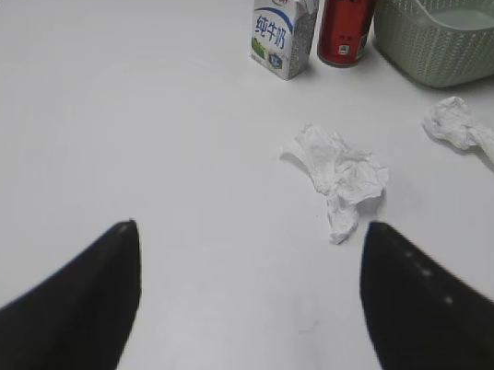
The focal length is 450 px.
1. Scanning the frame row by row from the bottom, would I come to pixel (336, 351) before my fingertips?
yes
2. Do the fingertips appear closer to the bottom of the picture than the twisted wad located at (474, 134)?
yes
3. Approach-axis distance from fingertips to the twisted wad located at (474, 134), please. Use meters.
0.325m
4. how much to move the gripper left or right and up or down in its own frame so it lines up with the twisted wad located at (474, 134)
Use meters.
right 0.226m, down 0.084m
